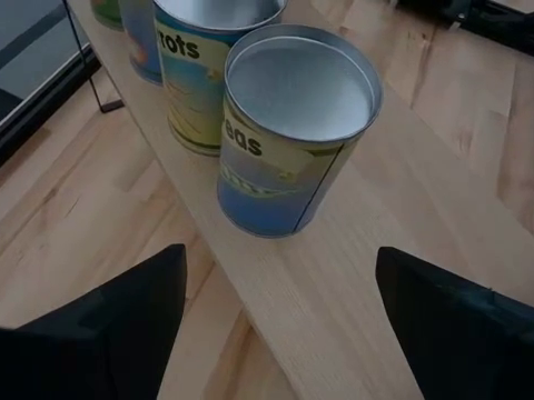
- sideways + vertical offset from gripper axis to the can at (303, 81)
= 0.9 cm to the right, then 5.2 cm up
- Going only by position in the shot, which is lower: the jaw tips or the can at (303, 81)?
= The jaw tips
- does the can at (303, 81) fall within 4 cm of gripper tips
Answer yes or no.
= No
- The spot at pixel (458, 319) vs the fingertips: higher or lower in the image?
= Lower
